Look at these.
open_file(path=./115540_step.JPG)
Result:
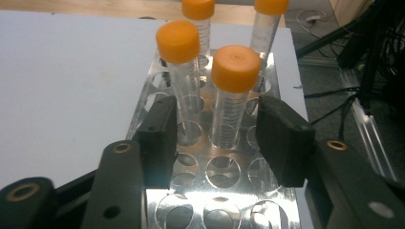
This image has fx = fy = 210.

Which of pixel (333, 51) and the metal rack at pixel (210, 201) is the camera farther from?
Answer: pixel (333, 51)
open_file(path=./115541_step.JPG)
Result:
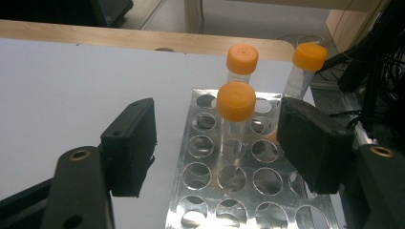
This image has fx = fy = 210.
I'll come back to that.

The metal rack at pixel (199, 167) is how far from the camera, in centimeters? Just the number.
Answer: 14.5
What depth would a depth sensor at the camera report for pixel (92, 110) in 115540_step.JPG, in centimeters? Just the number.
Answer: 23.7
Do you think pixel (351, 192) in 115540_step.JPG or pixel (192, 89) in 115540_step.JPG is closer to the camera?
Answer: pixel (351, 192) in 115540_step.JPG
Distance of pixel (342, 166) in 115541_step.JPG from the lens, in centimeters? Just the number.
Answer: 7.1
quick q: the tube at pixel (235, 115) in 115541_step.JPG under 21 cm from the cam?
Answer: yes
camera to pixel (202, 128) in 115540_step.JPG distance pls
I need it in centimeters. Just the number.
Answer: 13.4
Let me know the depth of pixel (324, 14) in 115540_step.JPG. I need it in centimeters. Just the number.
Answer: 165.8
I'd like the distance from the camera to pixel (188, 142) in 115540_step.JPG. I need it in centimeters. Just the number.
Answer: 12.8
